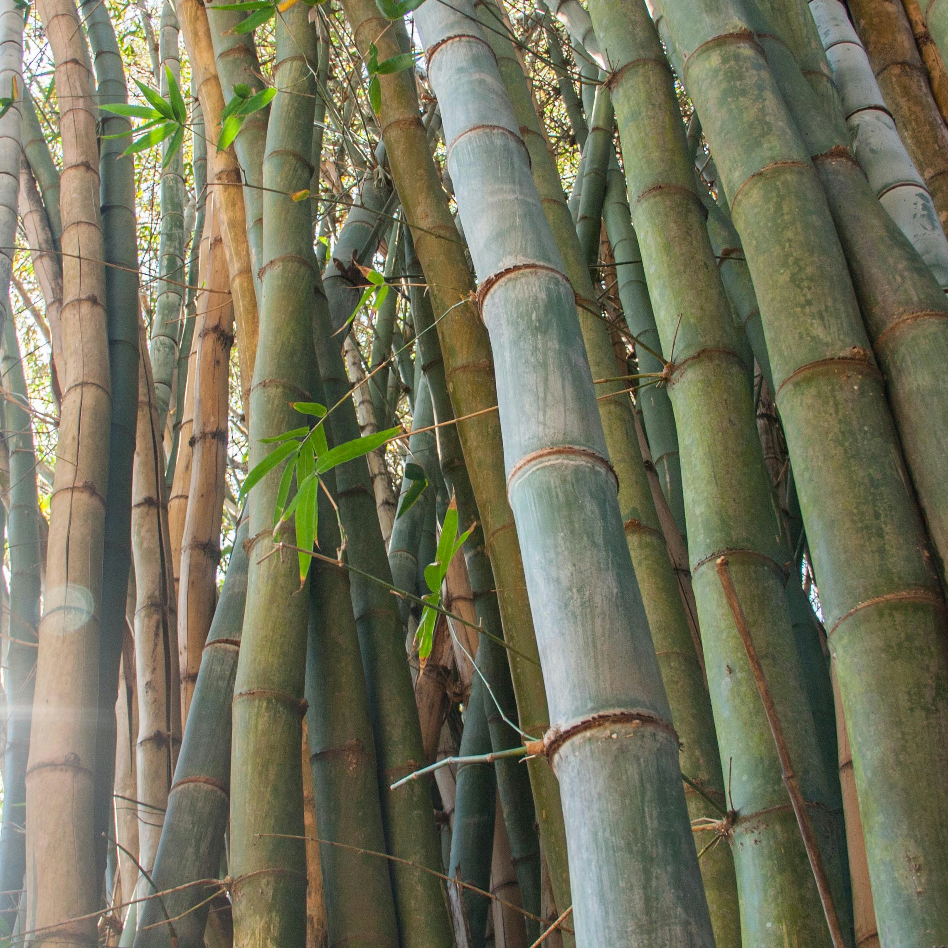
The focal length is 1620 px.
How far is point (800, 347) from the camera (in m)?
1.471
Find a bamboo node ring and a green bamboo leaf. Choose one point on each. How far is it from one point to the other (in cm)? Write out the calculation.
Bamboo node ring: pixel (601, 722), depth ~ 119.4 cm
Green bamboo leaf: pixel (306, 521), depth ~ 161.3 cm
Difference across the image ~ 28.3 cm
Depth difference = 161.3 - 119.4 = 41.9 cm
Distance = sqrt(difference across the image**2 + depth difference**2) = sqrt(28.3**2 + 41.9**2) = 50.6 cm
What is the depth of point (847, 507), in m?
1.387
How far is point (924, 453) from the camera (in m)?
1.415
